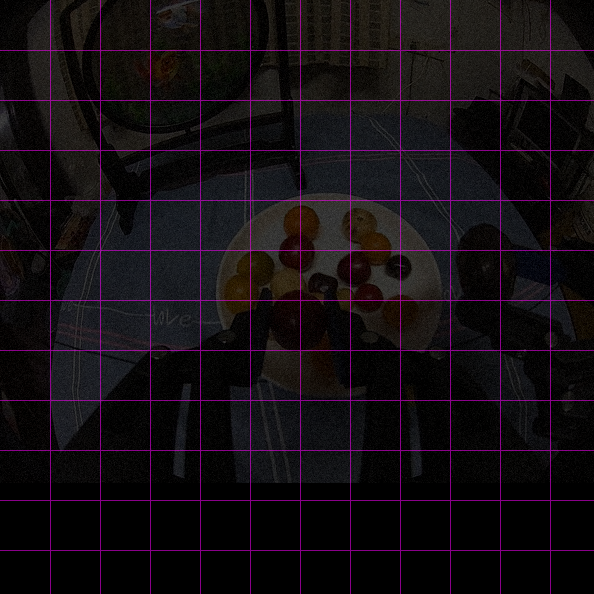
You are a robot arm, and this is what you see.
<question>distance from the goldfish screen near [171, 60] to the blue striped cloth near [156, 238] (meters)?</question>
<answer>0.284</answer>
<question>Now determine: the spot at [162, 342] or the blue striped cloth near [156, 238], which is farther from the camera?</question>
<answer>blue striped cloth near [156, 238]</answer>
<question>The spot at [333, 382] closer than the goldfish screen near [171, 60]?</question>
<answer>yes</answer>
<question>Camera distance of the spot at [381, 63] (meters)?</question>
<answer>0.663</answer>
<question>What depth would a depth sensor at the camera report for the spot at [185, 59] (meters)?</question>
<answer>0.229</answer>
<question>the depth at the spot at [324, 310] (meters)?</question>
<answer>0.112</answer>
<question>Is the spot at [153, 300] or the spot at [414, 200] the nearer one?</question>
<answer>spot at [153, 300]</answer>
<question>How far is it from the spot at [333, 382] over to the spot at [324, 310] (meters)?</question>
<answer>0.122</answer>
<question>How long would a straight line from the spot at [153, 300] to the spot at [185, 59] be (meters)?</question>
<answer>0.347</answer>
